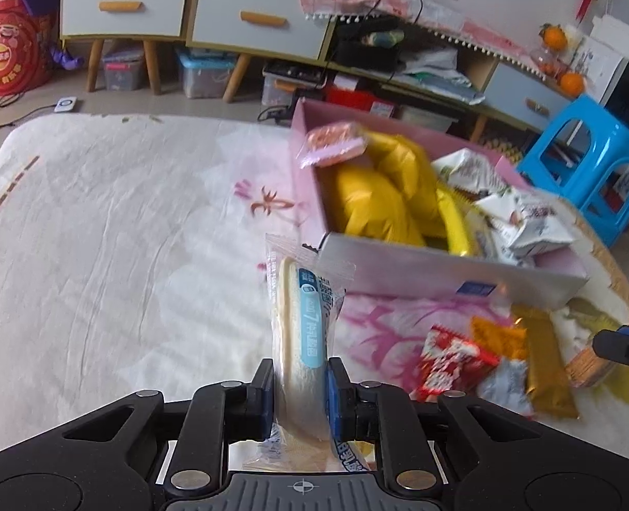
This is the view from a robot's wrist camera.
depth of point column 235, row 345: 21.1 centimetres
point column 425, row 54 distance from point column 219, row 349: 117.4 centimetres
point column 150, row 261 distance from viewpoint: 23.4 centimetres
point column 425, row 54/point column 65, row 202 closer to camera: Point column 65, row 202
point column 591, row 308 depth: 33.0 centimetres
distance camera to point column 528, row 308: 28.9 centimetres
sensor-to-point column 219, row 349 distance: 20.6 centimetres
